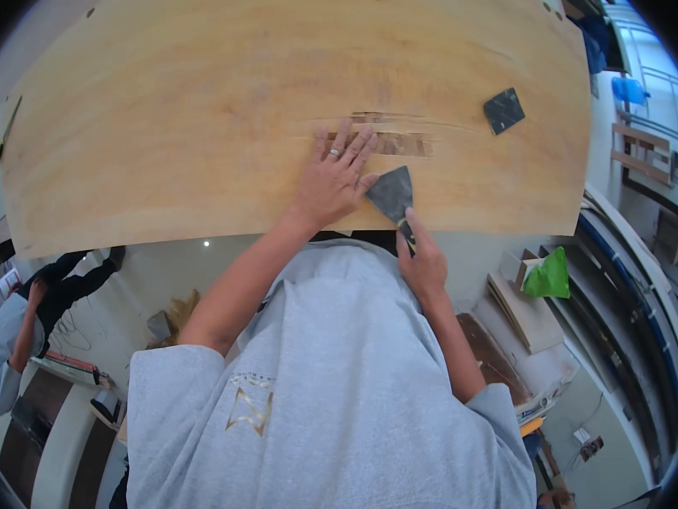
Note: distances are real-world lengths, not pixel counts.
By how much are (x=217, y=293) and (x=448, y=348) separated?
1.270 feet

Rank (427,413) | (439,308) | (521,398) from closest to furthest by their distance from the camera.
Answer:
(427,413)
(439,308)
(521,398)

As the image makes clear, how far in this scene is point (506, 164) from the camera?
449mm

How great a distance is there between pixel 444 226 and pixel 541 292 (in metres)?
1.297

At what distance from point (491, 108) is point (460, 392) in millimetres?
546

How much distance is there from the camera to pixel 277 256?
36.9 centimetres

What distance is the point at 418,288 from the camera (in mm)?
448

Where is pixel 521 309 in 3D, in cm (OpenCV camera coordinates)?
(114.9, 32.7, 130.6)

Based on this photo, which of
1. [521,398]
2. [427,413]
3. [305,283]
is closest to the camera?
[427,413]

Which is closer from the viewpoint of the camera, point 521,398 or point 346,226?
point 346,226

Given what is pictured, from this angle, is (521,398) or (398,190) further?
(521,398)

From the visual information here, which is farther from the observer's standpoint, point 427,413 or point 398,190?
point 398,190

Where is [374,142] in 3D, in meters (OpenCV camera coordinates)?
(0.062, -0.192, 0.415)

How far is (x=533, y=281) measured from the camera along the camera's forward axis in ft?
4.099

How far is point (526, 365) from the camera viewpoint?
3.543 ft

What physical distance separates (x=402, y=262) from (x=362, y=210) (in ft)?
0.388

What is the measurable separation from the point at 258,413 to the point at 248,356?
81 mm

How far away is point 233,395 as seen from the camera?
20.3 centimetres

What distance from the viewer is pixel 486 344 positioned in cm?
136.2

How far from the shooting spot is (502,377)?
3.558 feet

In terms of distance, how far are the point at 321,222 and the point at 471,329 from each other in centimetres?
157.9

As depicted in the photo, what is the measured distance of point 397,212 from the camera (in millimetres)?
466

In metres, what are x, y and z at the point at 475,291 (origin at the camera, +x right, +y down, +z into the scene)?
(0.953, 0.250, 1.613)
